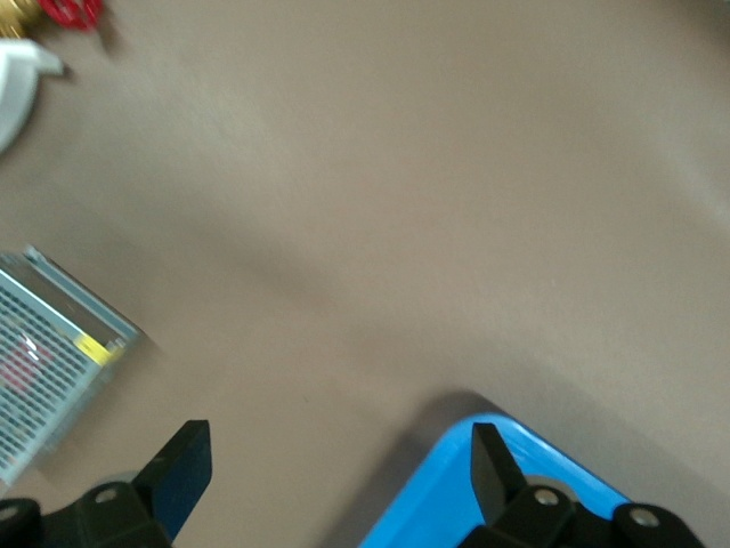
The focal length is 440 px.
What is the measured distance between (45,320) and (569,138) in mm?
364

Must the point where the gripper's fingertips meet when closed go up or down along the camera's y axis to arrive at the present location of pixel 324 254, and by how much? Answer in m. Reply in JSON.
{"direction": "up", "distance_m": 0.079}

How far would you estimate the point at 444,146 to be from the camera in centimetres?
30.5

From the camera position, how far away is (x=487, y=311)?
12.35 inches

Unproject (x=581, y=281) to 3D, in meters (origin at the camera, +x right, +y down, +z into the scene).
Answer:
(0.151, 0.002, 0.313)

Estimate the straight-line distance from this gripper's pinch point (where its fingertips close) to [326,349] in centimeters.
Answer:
15.1

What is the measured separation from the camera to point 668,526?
0.303 ft

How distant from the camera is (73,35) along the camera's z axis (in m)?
0.294

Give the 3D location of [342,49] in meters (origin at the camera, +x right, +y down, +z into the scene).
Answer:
(-0.018, -0.156, 0.299)

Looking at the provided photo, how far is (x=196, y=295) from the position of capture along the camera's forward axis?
309 millimetres

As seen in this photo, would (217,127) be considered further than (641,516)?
Yes

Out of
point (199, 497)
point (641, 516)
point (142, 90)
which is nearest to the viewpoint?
point (641, 516)

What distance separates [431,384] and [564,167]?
17.9cm

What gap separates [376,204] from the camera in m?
0.307

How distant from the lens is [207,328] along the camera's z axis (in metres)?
0.311

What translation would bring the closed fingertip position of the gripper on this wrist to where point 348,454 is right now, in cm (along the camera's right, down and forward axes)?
(-0.4, 6.5, 15.6)

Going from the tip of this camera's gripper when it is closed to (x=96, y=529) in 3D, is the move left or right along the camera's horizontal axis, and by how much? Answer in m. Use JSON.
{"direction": "left", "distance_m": 0.048}

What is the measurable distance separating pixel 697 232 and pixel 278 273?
0.299m

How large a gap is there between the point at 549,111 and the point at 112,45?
0.987 ft

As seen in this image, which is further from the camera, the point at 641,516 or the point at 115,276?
the point at 115,276

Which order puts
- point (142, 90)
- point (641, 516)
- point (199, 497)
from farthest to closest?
point (142, 90) → point (199, 497) → point (641, 516)

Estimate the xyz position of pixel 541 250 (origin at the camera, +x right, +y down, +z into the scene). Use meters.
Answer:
(0.122, -0.020, 0.311)

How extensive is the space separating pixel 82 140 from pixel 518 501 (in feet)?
1.106

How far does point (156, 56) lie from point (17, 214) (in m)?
0.145

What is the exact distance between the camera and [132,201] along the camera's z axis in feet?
0.996

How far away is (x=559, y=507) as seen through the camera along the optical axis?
0.100 meters

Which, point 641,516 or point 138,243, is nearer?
point 641,516
